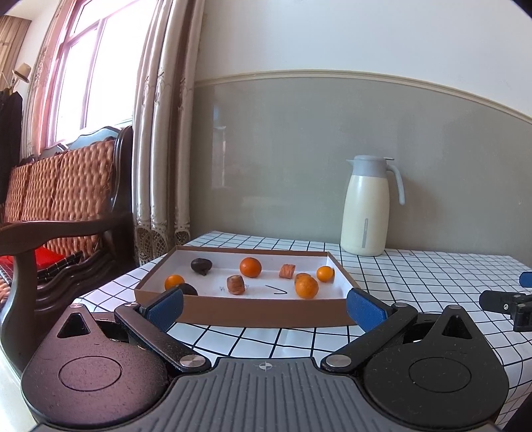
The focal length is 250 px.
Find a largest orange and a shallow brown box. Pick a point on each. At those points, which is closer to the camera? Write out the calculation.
Largest orange: pixel (306, 287), depth ≈ 40.2 cm
Shallow brown box: pixel (259, 315), depth ≈ 32.5 cm
Depths: 32.5 < 40.2
Closer to the camera: shallow brown box
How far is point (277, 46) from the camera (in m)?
0.721
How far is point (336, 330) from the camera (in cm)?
32.3
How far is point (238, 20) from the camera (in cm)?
72.8
